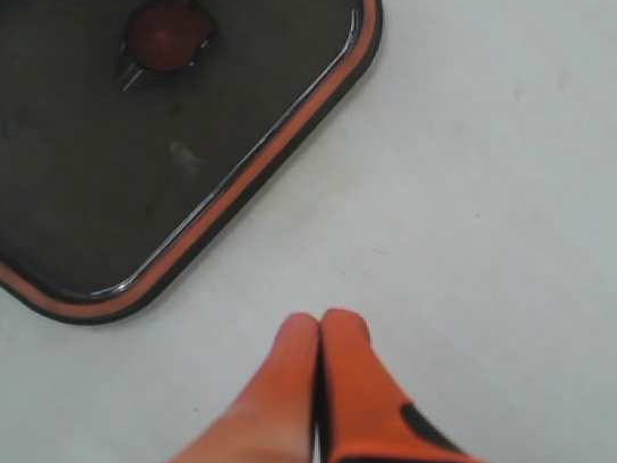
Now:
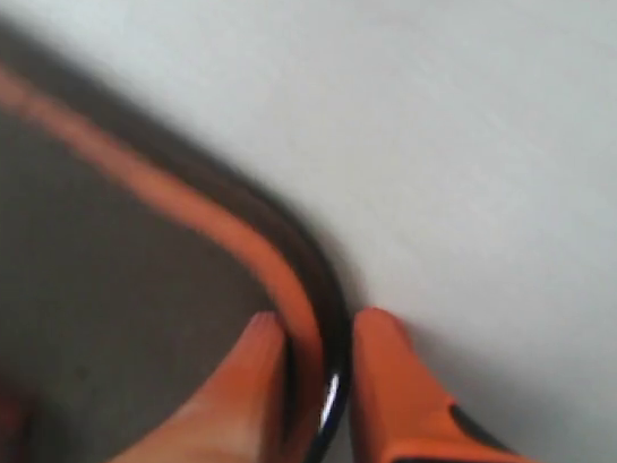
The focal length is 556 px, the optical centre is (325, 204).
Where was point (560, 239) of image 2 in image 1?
[465, 5]
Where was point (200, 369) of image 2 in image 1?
[308, 39]
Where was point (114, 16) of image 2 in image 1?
out of view
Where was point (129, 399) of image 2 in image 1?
[270, 51]
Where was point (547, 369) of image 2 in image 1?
[454, 62]
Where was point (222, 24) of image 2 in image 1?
out of view
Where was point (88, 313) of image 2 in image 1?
[257, 2]
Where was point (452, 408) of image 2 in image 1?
on the gripper
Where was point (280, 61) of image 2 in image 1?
out of view
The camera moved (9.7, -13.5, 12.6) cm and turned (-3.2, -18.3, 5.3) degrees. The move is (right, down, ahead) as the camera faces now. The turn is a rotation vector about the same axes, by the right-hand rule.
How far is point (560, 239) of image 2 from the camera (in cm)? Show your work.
Match in image 1: (465, 5)
Lens distortion: small
Without the rotation = (465, 5) rotated by (3.2, 18.3, -5.3) degrees = (659, -86)
Disparity in y = -86 - 239 = -325 px
Pixels from centre = -86 - 204 = -290 px
Depth = (focal length * move down - pixels from centre * move ahead) / disparity = (556 * (-13.5) - (-290) * 12.6) / (-325) = (-7506 - (-3654)) / (-325) = -3852 / (-325) = 11.9 cm
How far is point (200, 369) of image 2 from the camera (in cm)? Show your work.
Match in image 1: (308, 39)
Lens distortion: small
Without the rotation = (308, 39) rotated by (3.2, 18.3, -5.3) degrees = (473, -9)
Disparity in y = -9 - 369 = -378 px
Pixels from centre = -9 - 204 = -213 px
Depth = (focal length * move down - pixels from centre * move ahead) / disparity = (556 * (-13.5) - (-213) * 12.6) / (-378) = (-7506 - (-2683.8)) / (-378) = -4822.2 / (-378) = 12.8 cm
